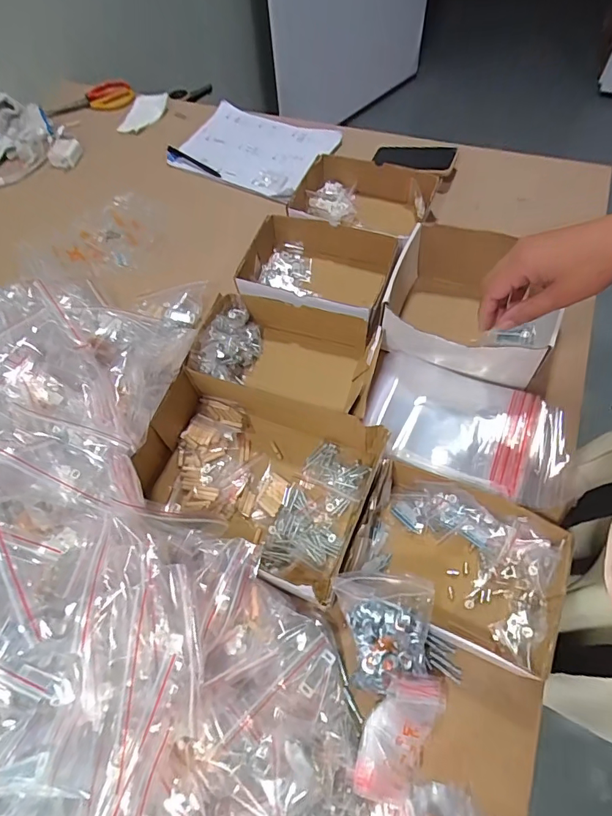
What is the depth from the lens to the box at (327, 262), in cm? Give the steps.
Edge pixels: (246, 250), (387, 280)
Physical size parallel to the image plane ≈ 23.1 cm
Size in pixels = √((387 - 246)² + (280 - 250)²) = 144 px
Focal length ≈ 450 px
Depth = focal length · physical size / size in pixels = 450 · 23.1 / 144 = 72.2 cm
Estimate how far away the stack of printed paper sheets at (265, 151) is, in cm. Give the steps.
Edge pixels: (167, 160), (340, 133)
Physical size parallel to the image plane ≈ 34.3 cm
Size in pixels = √((340 - 167)² + (160 - 133)²) = 175 px
Depth = focal length · physical size / size in pixels = 450 · 34.3 / 175 = 88.2 cm
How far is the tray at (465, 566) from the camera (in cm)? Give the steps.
Edge pixels: (358, 528), (560, 607)
Physical size parallel to the image plane ≈ 24.0 cm
Size in pixels = √((560 - 358)² + (607 - 528)²) = 217 px
Depth = focal length · physical size / size in pixels = 450 · 24.0 / 217 = 49.8 cm
